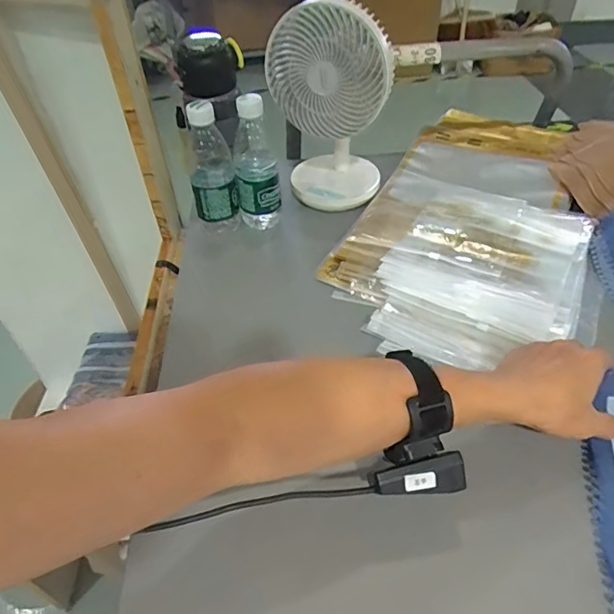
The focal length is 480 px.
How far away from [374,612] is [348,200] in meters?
0.51

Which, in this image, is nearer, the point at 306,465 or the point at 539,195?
the point at 306,465

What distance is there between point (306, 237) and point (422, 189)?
189mm

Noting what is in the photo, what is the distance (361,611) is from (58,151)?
30.09 inches

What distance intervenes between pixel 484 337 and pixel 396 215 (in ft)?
0.75

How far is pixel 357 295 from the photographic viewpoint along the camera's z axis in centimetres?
58.3

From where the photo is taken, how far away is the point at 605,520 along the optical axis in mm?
392

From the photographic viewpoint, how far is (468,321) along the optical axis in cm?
53.5

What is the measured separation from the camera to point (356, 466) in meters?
0.43

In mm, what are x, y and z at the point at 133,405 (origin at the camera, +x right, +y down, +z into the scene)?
(-98, 55, 273)

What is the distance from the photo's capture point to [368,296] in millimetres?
581

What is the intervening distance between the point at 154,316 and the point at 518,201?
507 mm

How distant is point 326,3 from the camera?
0.56m

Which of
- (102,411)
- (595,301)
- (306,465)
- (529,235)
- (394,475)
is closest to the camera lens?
(102,411)

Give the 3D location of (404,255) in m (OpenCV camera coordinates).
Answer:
(0.122, -0.064, 0.605)

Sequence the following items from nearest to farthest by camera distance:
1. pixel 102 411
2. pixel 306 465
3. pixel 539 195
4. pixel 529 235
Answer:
1. pixel 102 411
2. pixel 306 465
3. pixel 529 235
4. pixel 539 195

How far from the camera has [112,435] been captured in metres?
0.25

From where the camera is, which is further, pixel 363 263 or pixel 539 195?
pixel 539 195

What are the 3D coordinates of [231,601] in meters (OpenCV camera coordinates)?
(-0.056, 0.219, 0.360)

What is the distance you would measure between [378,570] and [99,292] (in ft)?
2.50

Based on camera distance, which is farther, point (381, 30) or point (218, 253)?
point (218, 253)

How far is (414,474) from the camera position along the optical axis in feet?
1.18

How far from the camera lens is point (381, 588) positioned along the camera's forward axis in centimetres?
37.3
